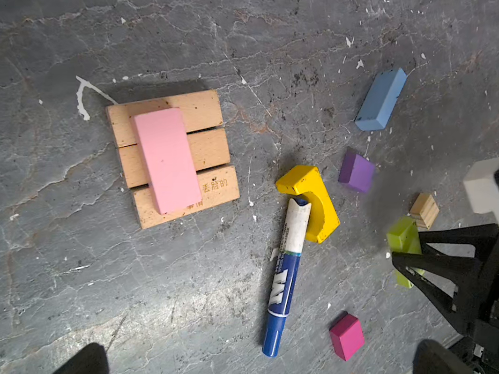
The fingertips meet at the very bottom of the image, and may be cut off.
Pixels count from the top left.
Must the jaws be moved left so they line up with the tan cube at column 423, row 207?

No.

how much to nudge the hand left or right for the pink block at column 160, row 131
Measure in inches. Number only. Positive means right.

-2.4

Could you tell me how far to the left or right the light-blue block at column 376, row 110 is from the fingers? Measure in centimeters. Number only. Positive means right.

11.6

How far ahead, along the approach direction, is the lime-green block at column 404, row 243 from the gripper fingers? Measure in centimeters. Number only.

18.5

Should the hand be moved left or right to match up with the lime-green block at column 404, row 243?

right

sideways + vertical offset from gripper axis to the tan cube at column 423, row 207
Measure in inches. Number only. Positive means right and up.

7.8, -4.1

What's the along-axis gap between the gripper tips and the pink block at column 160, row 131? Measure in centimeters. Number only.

12.9

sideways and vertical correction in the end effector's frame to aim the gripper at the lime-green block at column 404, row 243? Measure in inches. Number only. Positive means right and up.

5.6, -3.8

